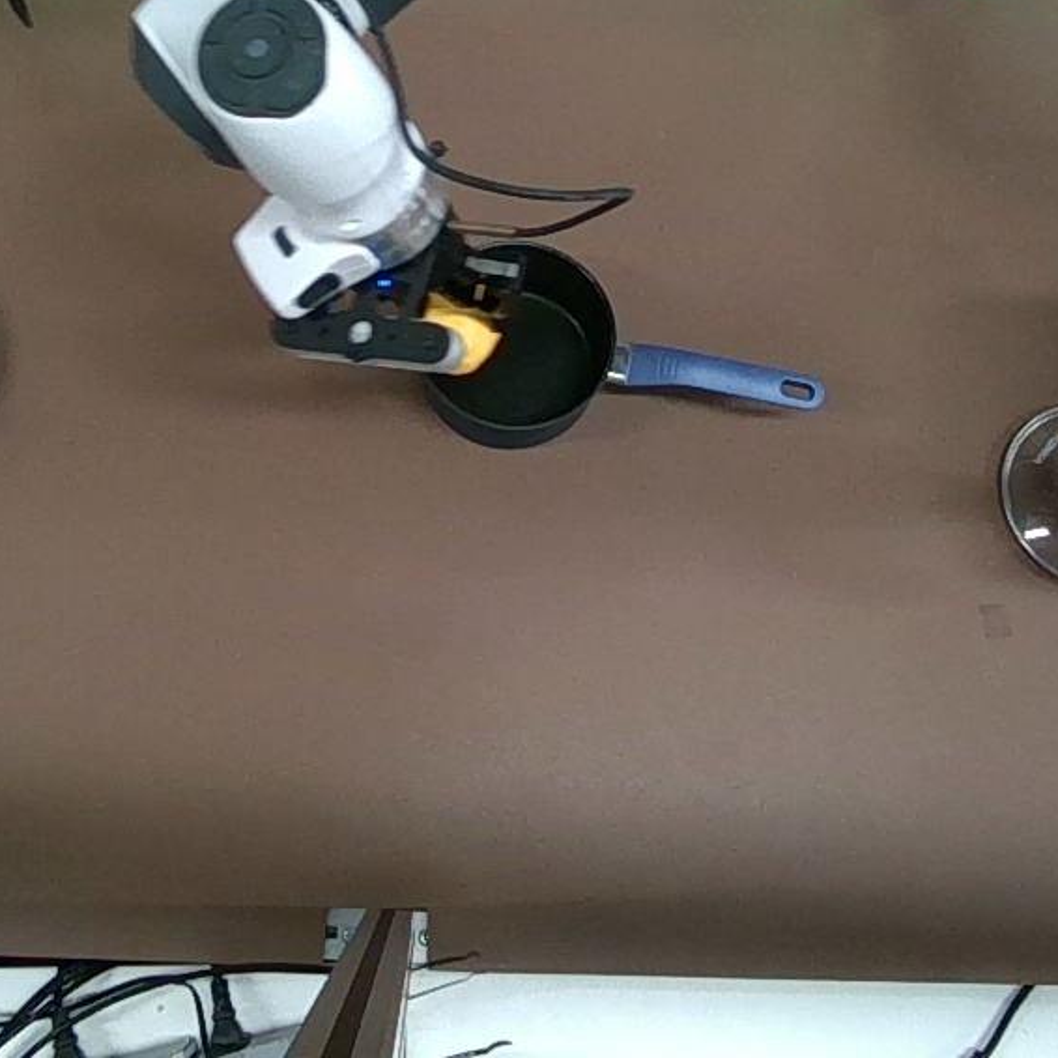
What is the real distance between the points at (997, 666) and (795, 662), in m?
0.169
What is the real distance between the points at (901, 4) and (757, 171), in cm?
24.8
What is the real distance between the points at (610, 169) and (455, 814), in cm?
61.1
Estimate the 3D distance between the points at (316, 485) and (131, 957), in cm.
40.5
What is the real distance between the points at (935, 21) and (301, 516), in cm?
80.7
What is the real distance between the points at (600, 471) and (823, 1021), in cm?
46.5
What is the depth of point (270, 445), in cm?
109.0
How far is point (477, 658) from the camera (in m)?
1.029
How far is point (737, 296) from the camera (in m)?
1.138
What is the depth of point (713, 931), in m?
0.963
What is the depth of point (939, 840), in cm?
98.4
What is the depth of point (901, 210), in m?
1.166
